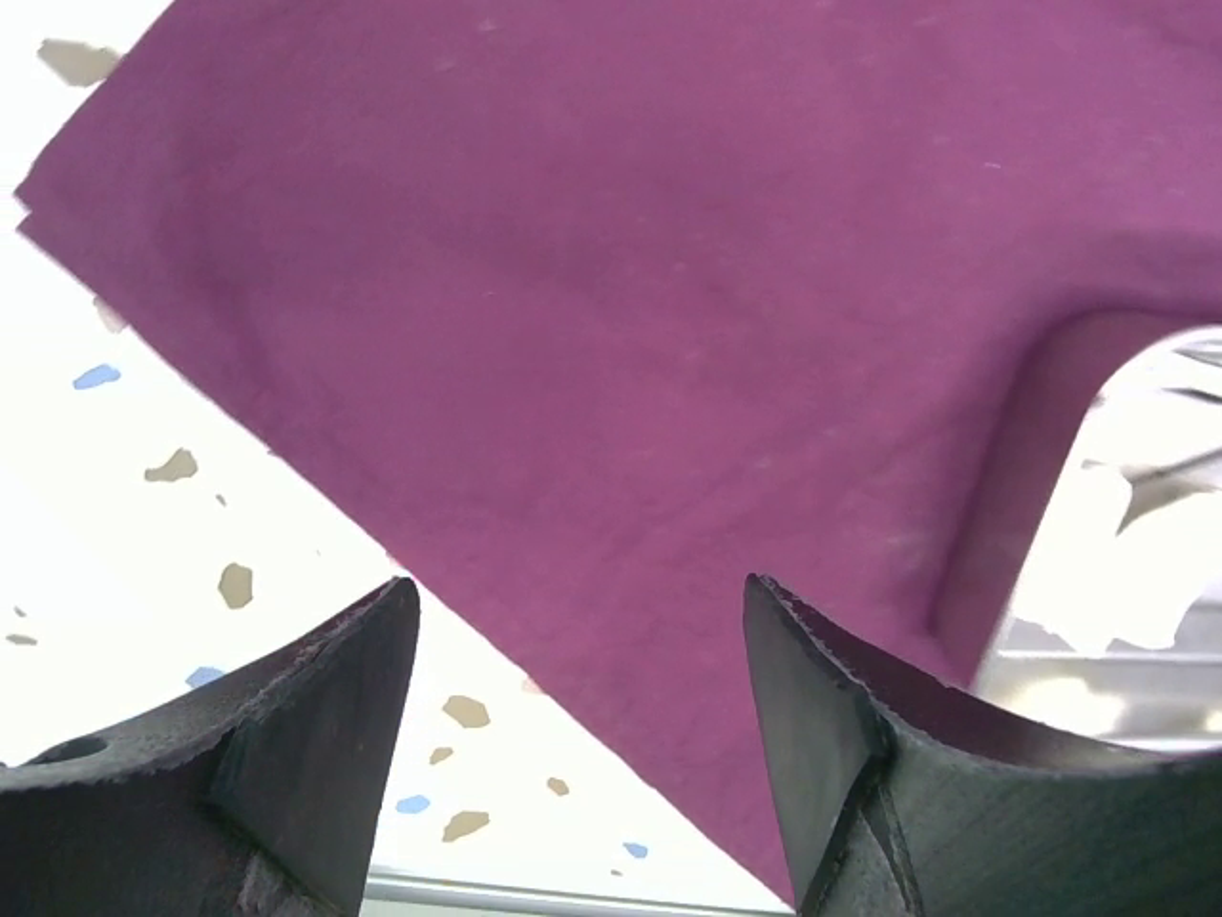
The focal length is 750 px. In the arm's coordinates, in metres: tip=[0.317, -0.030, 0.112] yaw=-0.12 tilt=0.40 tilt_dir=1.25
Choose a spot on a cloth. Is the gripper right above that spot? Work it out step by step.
Cloth: pixel (634, 304)
Going straight down, the gripper lands at: (567, 406)
Offset right in the image ≈ 0.021 m
Offset up in the image ≈ 0.032 m
Image right, in the arm's axes = (cos(yaw), sin(yaw)) = (cos(-0.12), sin(-0.12)) = (0.993, -0.120)
Image up, in the arm's axes = (-sin(yaw), cos(yaw)) = (0.120, 0.993)
Move = offset right × image right + offset up × image up = 0.021 × (0.993, -0.120) + 0.032 × (0.120, 0.993) = (0.025, 0.029) m
New position = tip + move = (0.317, -0.030) + (0.025, 0.029) = (0.342, -0.001) m
Length of the move = √(0.025² + 0.029²) = 0.038 m
Lined up (within 0.02 m)? 0.038 ≥ 0.02, so no
